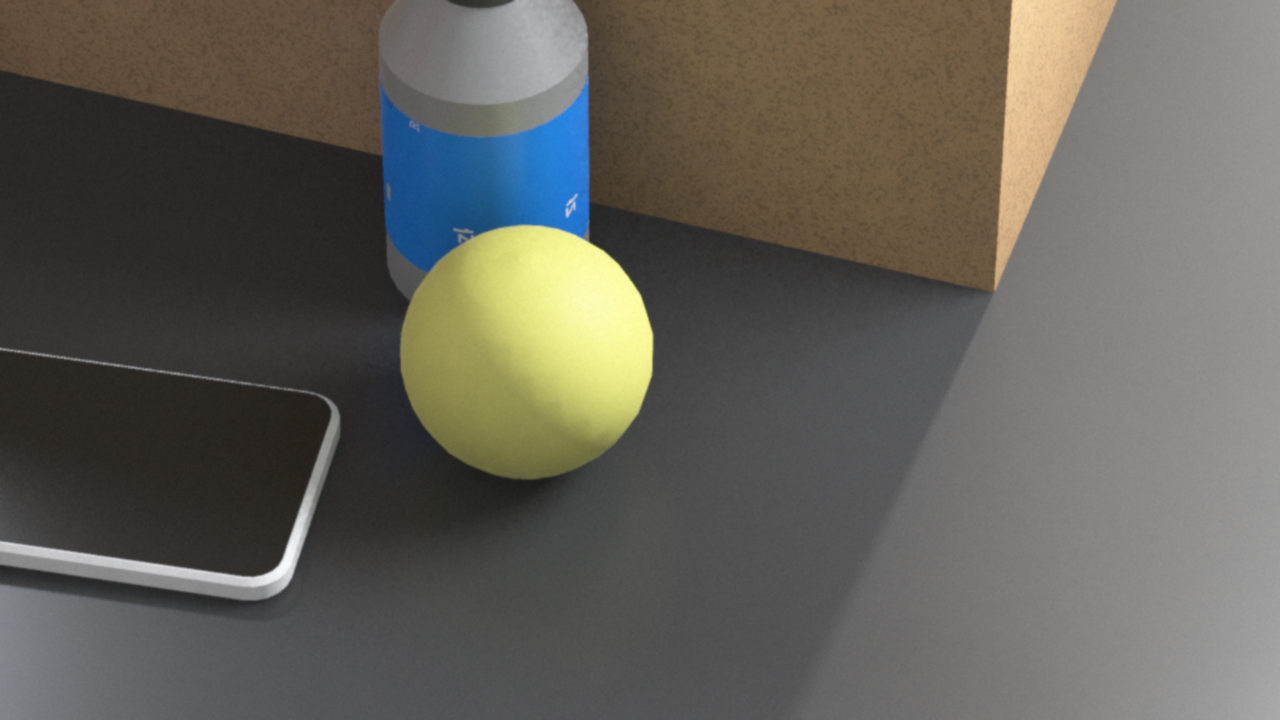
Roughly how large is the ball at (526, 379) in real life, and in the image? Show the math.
Real size: about 6.6 cm
Opposite edges: (526, 226), (526, 478)
Size in the image = 478 - 226 = 252 px
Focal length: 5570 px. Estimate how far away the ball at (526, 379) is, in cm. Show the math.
Depth = focal length * real size / size in the image = 5570 * 6.6 / 252 = 145.9 cm
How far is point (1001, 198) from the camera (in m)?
1.51
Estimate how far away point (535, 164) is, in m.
1.49
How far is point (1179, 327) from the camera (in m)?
1.52
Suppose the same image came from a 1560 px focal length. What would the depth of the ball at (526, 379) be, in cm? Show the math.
Depth = focal length * real size / size in the image = 1560 * 6.6 / 252 = 40.9 cm
